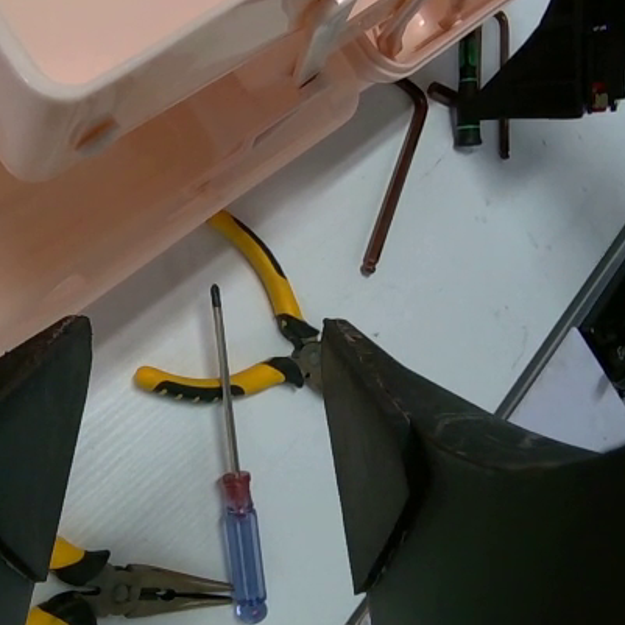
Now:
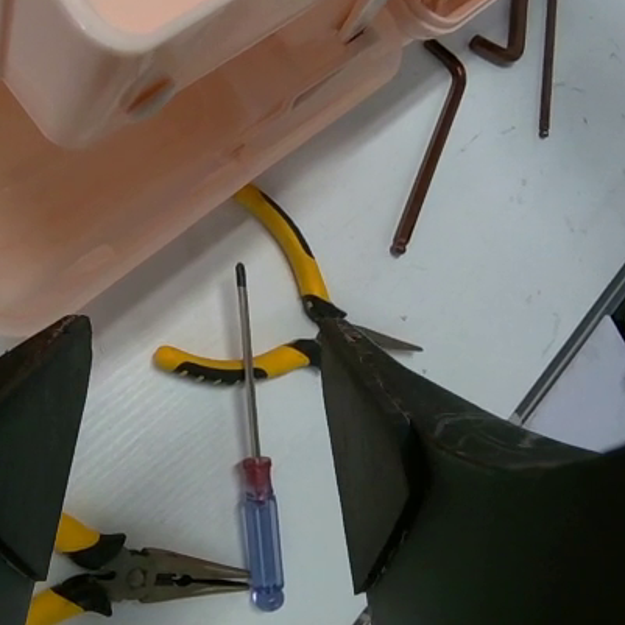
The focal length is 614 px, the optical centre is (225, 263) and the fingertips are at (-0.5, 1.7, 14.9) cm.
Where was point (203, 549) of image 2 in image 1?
[186, 564]
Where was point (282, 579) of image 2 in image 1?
[265, 591]
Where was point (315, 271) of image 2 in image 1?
[288, 291]
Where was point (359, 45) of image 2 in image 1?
[311, 90]
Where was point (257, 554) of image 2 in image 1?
[240, 567]
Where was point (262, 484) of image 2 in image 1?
[242, 498]
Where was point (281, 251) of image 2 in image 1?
[255, 274]
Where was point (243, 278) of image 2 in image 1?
[218, 298]
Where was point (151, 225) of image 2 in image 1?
[127, 250]
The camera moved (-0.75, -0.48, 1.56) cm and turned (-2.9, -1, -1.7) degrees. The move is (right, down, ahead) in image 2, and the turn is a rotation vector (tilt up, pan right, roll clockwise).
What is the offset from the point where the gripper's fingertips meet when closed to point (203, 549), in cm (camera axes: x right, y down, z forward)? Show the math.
In image 1: (186, 564)
Lens distortion: small
Corrected for the turn = (186, 564) rotated by (2.9, 1, 1.7) degrees = (189, 525)
Parallax in y = 525 - 549 = -24 px
Pixels from centre = 525 - 263 = 262 px
Depth = (focal length × move down - pixels from centre × move ahead) / parallax = (614 × (-0.48) - 262 × 1.56) / (-24) = (-294.72 - 408.72) / (-24) = -703.44 / (-24) = 29.3 cm
Right of the camera ≈ -1.0 cm
Down from the camera ≈ 13.8 cm
From the fingertips = (right, down, depth) - fingertips = (-1.0, 13.8, 29.3) - (-0.5, 1.7, 14.9) = (-0.5, 12.1, 14.4) cm
Between the fingers? no
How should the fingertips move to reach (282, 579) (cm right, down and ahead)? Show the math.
In image 1: (265, 591)
Lens distortion: small
Corrected for the turn = (265, 591) rotated by (2.9, 1, 1.7) degrees = (266, 554)
Parallax in y = 554 - 579 = -25 px
Pixels from centre = 554 - 263 = 291 px
Depth = (focal length × move down - pixels from centre × move ahead) / parallax = (614 × (-0.48) - 291 × 1.56) / (-25) = (-294.72 - 453.96) / (-25) = -748.68 / (-25) = 29.9 cm
Right of the camera ≈ 2.9 cm
Down from the camera ≈ 15.5 cm
From the fingertips = (right, down, depth) - fingertips = (2.9, 15.5, 29.9) - (-0.5, 1.7, 14.9) = (3.4, 13.8, 15.0) cm
Between the fingers? no
